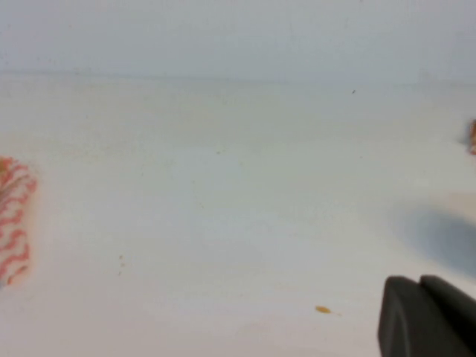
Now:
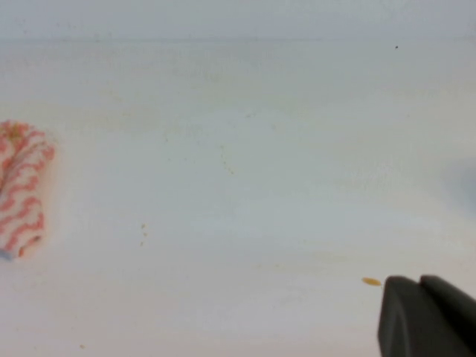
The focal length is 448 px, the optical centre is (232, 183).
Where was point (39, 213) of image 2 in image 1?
[25, 244]
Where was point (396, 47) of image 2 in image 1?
[353, 91]
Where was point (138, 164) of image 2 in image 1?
[116, 198]
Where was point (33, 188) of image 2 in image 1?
[19, 221]
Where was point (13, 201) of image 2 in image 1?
[2, 234]
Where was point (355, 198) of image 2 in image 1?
[311, 233]
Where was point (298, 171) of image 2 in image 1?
[262, 207]
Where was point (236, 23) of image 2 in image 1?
[209, 63]
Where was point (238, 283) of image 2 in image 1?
[207, 311]
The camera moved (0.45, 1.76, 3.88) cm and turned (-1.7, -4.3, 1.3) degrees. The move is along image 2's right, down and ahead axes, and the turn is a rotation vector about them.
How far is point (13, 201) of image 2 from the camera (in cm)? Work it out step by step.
In image 1: (2, 234)
Lens distortion: small
Corrected for the turn = (2, 234) rotated by (1.7, 4.3, -1.3) degrees = (45, 224)
Parallax in x = 45 − 13 = 32 px
Pixels from centre = 45 − 232 = -187 px
Depth = (focal length × move right − pixels from centre × move ahead) / parallax = (448 × 0.45 − (-187) × 3.88) / 32 = (201.6 − (-725.56)) / 32 = 927.16 / 32 = 29.0 cm
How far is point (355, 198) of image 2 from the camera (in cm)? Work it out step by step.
In image 1: (311, 233)
Lens distortion: small
Corrected for the turn = (311, 233) rotated by (1.7, 4.3, -1.3) degrees = (347, 218)
Parallax in y = 218 − 198 = 20 px
Pixels from centre = 218 − 183 = 35 px
Depth = (focal length × move down − pixels from centre × move ahead) / parallax = (448 × 1.76 − 35 × 3.88) / 20 = (788.48 − 135.8) / 20 = 652.68 / 20 = 32.6 cm
